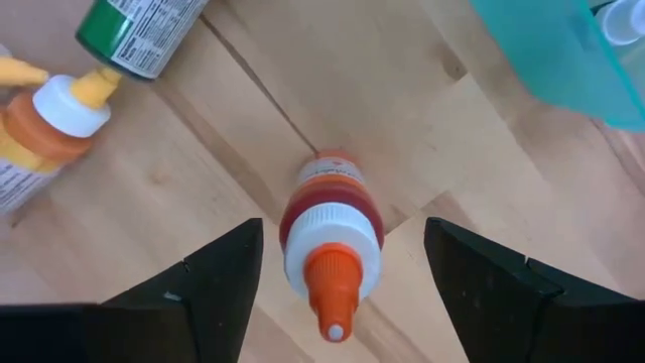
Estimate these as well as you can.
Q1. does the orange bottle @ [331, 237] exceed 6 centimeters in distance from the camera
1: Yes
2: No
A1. 1

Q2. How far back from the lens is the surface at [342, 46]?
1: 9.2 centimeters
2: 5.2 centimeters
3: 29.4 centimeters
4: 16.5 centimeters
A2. 4

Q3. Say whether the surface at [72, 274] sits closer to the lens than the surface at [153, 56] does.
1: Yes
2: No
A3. 2

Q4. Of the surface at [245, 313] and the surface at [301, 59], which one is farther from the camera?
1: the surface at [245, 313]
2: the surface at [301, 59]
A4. 2

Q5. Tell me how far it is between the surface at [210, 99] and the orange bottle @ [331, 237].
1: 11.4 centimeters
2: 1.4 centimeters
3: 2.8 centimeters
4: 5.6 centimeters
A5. 1

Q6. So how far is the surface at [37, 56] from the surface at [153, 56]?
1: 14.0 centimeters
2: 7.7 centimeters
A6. 2

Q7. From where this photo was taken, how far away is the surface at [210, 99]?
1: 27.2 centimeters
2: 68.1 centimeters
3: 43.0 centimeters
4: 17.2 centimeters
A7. 4

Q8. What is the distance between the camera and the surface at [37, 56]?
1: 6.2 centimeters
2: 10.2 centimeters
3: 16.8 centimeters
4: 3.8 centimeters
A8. 3

